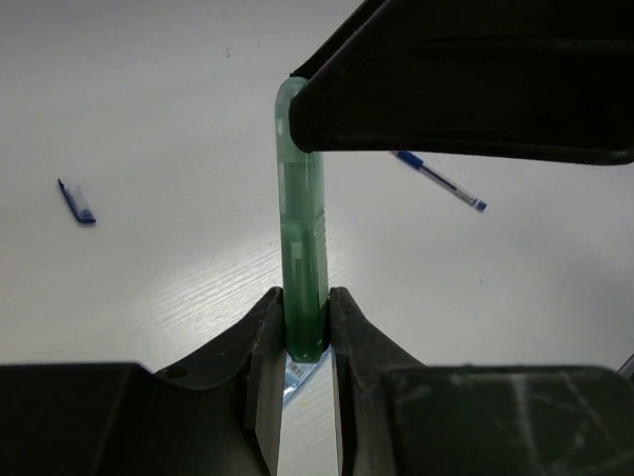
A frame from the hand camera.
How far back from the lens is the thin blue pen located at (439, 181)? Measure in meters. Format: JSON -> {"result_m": 0.452}
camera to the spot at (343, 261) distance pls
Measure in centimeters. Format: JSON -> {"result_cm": 37.3}
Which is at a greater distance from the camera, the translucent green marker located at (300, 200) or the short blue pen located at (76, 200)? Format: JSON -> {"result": "short blue pen"}
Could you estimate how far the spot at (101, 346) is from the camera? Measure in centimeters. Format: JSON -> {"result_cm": 28.9}
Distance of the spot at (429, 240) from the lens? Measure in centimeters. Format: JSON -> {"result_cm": 40.9}
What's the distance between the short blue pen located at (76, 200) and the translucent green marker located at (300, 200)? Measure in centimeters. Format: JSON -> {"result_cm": 29.4}
